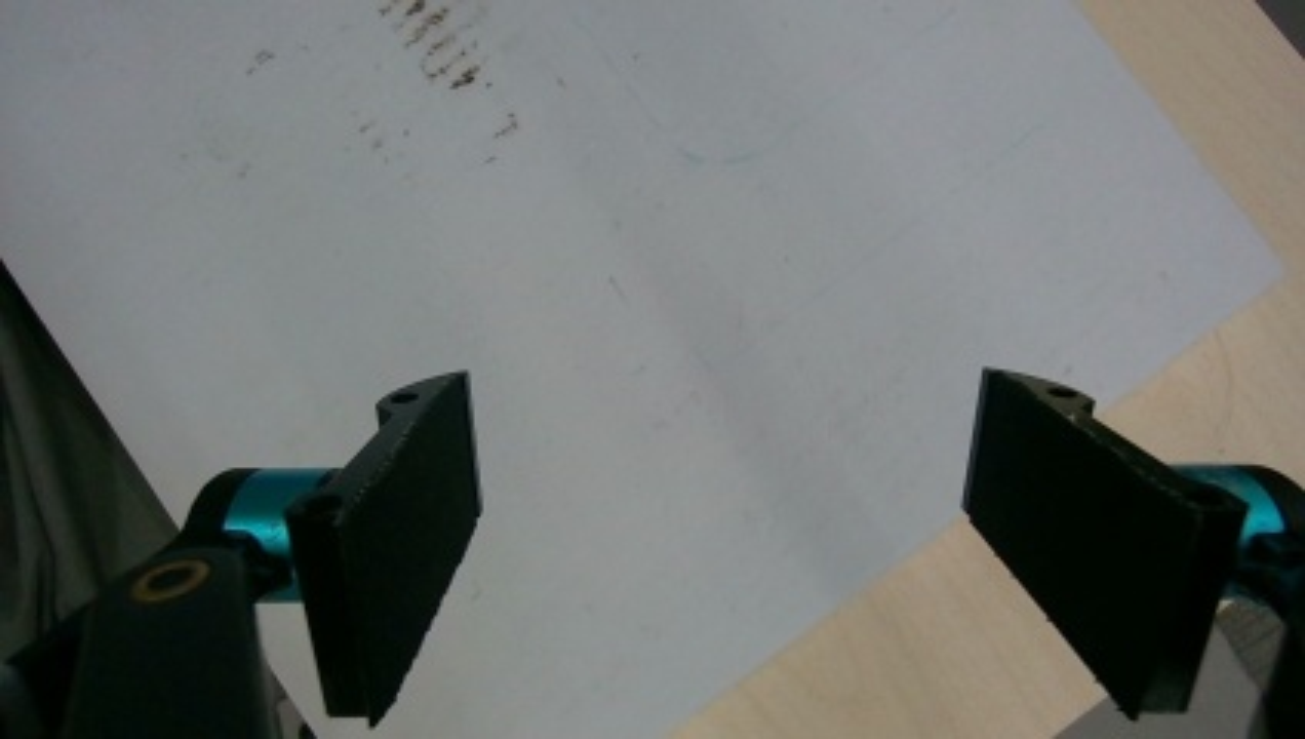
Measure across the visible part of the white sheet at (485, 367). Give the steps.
Real span ≈ 52.4 cm
Endpoints: (78, 367), (1155, 367)
Span in the image = 1155 − 78 = 1077 px
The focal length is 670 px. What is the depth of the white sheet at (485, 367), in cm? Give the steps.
Distance = focal length × real span / span in the image = 670 × 52.4 / 1077 = 32.6 cm
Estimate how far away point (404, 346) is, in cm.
32.3
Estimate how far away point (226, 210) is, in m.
0.329
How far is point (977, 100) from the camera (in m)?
0.328
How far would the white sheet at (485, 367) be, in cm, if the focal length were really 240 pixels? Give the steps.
Distance = focal length × real span / span in the image = 240 × 52.4 / 1077 = 11.7 cm
